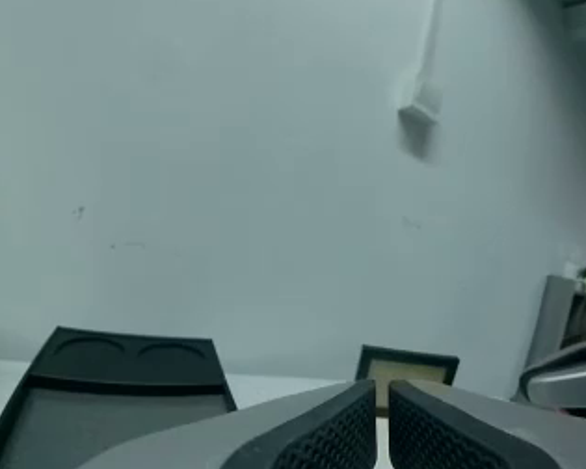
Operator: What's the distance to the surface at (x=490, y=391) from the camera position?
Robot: 80.6 centimetres.
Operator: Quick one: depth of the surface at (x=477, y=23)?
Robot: 59.6 centimetres.
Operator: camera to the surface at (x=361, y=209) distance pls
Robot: 52.7 centimetres.
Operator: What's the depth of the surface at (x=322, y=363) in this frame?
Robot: 52.7 centimetres.
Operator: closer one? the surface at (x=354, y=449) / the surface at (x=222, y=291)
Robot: The surface at (x=354, y=449).
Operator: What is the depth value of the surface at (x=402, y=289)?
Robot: 58.5 centimetres.
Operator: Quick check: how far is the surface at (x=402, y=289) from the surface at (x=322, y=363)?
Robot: 23.9 centimetres.
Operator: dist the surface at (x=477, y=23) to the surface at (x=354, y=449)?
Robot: 100.0 centimetres.
